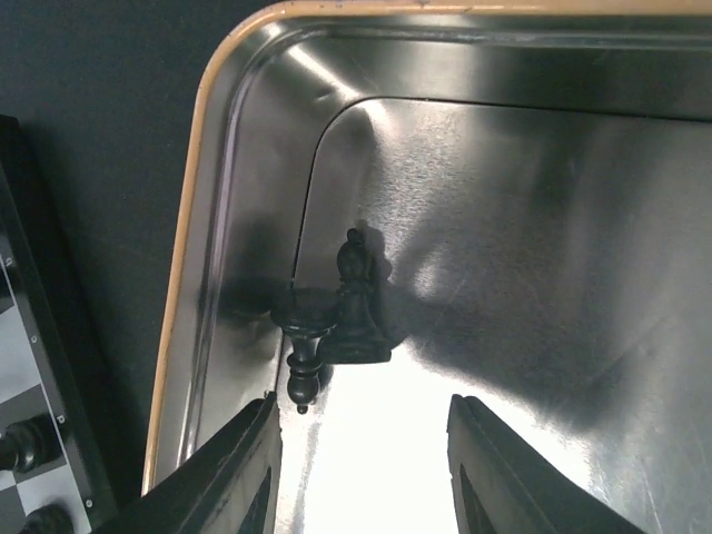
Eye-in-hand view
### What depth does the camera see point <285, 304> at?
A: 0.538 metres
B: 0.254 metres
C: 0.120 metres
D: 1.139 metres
C

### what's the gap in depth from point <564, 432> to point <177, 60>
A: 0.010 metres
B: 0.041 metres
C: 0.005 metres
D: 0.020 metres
B

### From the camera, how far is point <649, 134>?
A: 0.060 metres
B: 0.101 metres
B

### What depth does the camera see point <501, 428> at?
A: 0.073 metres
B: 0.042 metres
A

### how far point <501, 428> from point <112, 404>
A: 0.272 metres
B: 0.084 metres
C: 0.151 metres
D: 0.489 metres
C

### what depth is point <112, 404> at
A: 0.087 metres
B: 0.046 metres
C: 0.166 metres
C

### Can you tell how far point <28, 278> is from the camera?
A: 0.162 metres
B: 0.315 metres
A

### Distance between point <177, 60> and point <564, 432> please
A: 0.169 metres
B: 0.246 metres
A

